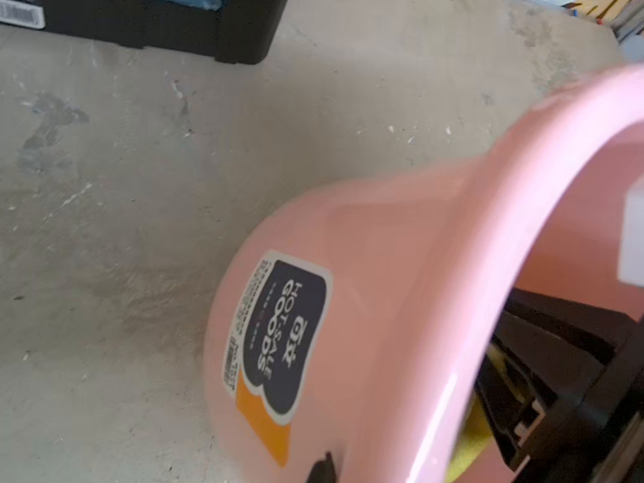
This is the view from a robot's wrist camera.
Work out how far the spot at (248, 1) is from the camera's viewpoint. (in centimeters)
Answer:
31.2 cm from the camera.
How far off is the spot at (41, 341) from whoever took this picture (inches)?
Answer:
Approximately 10.5 in.
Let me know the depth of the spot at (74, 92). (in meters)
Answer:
The camera is 0.326 m from the spot at (74, 92).
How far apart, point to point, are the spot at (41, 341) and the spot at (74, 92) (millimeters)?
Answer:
The distance is about 165 mm.
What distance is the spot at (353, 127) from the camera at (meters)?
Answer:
I'd say 0.402 m.
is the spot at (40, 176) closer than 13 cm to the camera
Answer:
No.
